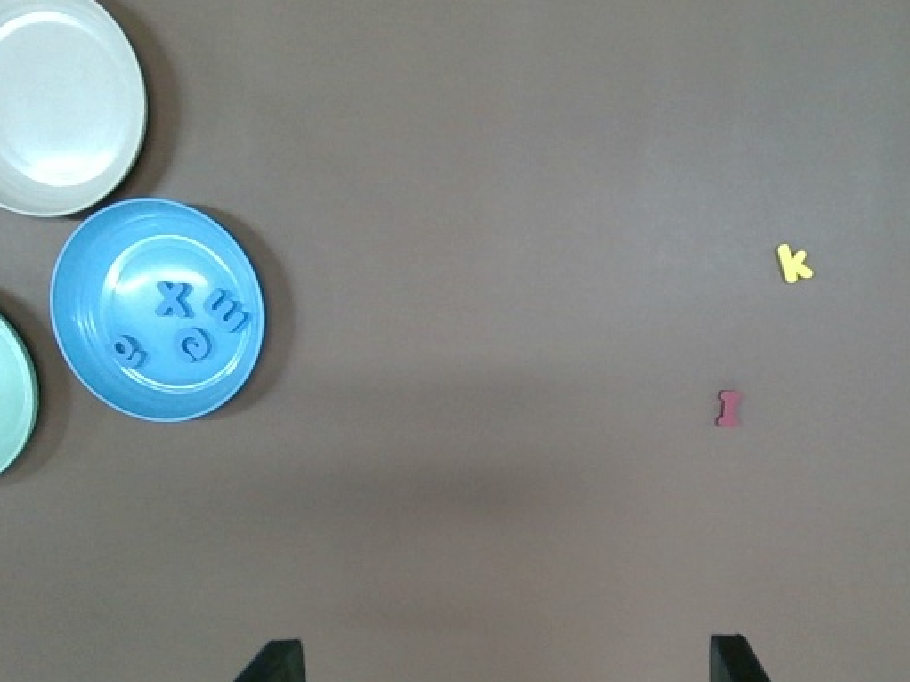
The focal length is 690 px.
[request] In the real world, how wide is the blue plate at <155, 291> (centimetres)? A rough figure will do. Leave out the unit.
[reply] 19
[request] distance from camera to the blue plate at <155, 291> (centimetres)? A rough figure will do. Leave out the unit.
[reply] 62
